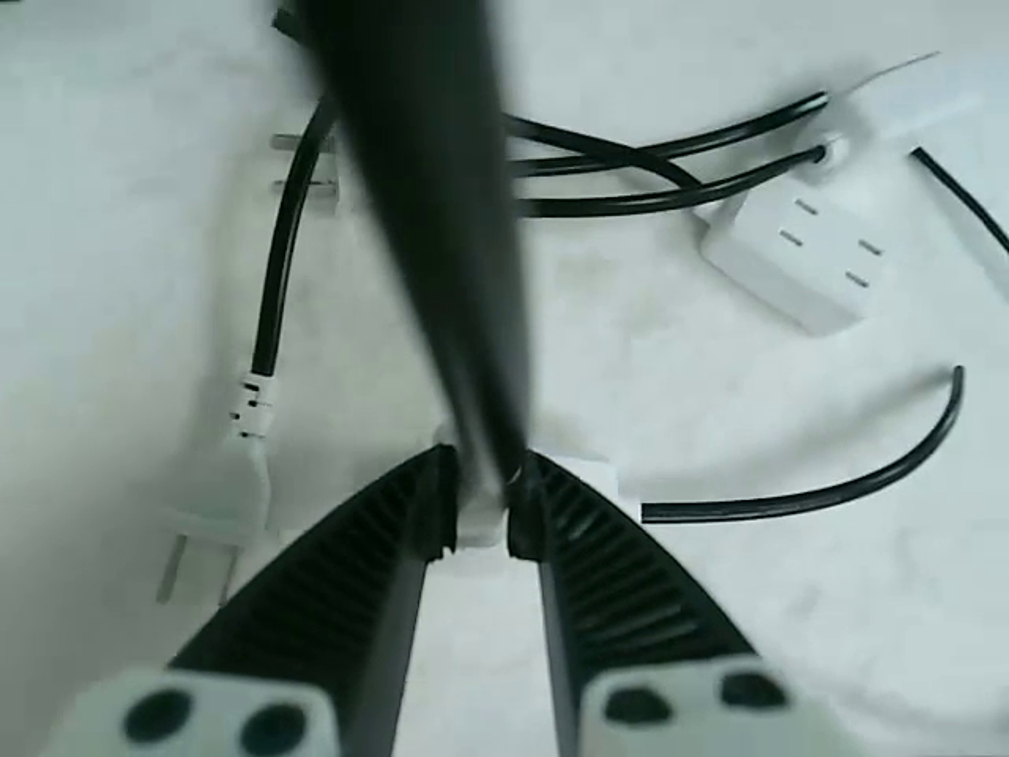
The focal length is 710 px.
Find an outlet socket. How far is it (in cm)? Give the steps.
Pixel: (796, 251)
Edge pixels: (727, 202), (872, 302)
Span in the image = sqrt((872 - 727)^2 + (302 - 202)^2) = 176 px
Real span: about 4.9 cm
Depth = focal length * real span / span in the image = 710 * 4.9 / 176 = 19.8 cm
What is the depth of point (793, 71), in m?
0.246
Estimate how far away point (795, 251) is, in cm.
20.1
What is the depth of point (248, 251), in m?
0.192
